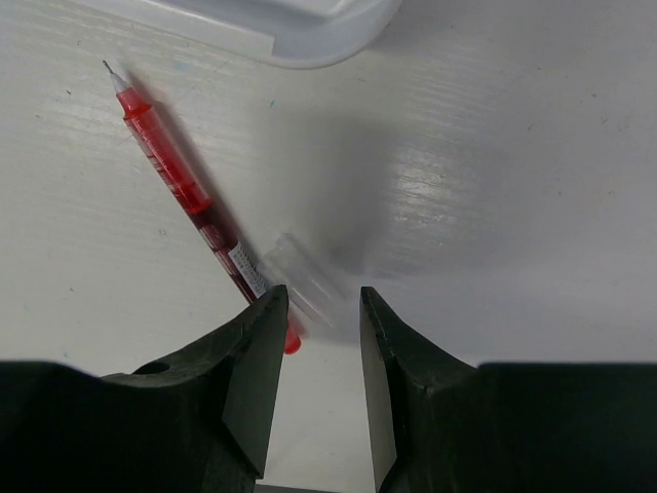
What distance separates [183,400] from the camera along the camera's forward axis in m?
0.056

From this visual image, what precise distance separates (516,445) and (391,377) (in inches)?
1.68

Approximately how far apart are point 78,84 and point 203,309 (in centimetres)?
9.2

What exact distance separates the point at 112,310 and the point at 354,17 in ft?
0.478

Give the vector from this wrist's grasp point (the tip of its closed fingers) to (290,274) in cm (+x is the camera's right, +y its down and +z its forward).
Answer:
(-1.2, -0.7, 0.6)

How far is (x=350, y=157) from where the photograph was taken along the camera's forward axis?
12.7 centimetres

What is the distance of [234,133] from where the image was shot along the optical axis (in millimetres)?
122

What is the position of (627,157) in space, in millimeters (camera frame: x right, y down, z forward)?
(93, -27, 127)

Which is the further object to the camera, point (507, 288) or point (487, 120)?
point (507, 288)

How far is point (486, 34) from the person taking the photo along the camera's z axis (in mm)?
106

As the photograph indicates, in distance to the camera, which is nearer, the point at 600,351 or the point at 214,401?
the point at 214,401

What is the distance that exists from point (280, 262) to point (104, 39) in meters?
0.087

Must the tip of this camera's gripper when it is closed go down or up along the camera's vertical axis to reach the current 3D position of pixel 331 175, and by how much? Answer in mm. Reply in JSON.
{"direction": "up", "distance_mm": 41}

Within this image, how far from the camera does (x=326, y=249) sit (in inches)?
5.84

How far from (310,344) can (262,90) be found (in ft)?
0.363

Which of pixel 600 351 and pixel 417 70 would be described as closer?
pixel 417 70

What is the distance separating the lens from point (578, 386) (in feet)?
0.109

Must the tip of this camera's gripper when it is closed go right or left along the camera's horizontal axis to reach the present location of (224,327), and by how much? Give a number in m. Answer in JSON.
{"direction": "left", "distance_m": 0.023}

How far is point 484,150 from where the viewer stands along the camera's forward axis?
12.6cm

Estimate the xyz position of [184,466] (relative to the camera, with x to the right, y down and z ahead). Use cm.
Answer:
(-2.4, 3.5, 6.3)

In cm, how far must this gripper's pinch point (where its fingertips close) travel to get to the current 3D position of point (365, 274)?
1.9

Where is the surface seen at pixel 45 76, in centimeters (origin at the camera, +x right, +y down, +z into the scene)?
(-8.2, -4.7, 11.1)

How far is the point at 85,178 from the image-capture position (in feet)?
0.427

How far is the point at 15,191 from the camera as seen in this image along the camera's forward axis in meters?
0.133

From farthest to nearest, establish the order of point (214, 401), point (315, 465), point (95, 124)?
point (315, 465)
point (95, 124)
point (214, 401)

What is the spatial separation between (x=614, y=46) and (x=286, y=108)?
91mm

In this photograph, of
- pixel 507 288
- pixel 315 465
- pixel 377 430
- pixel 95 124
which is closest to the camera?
pixel 377 430
